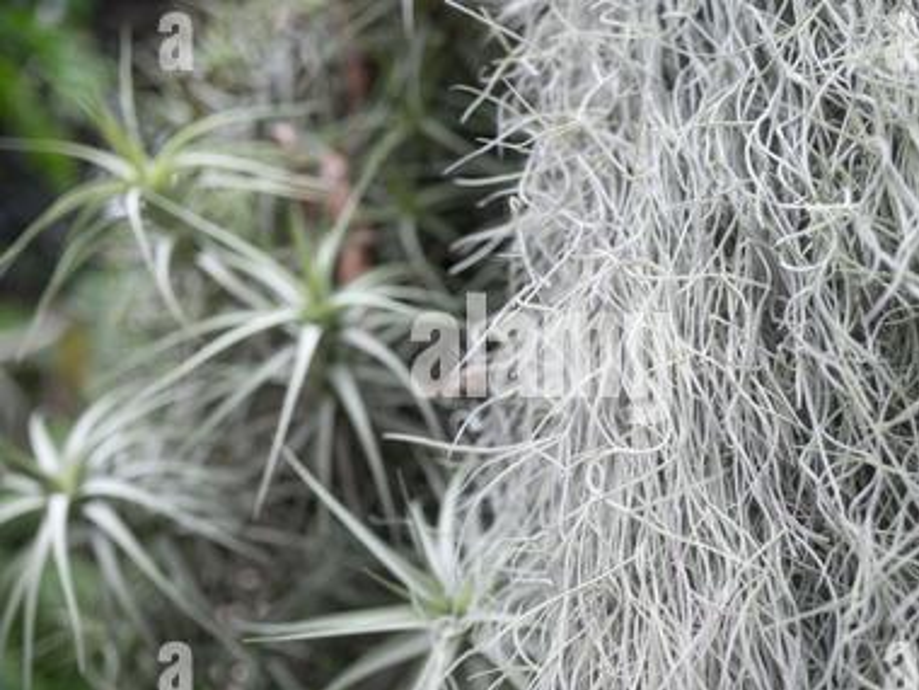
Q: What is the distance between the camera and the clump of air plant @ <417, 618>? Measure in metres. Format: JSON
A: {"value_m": 0.926}
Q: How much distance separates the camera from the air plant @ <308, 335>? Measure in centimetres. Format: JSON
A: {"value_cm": 99.6}
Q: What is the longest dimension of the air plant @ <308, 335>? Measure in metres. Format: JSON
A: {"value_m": 0.220}
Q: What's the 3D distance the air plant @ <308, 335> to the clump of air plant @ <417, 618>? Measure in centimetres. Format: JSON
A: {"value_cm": 17.8}
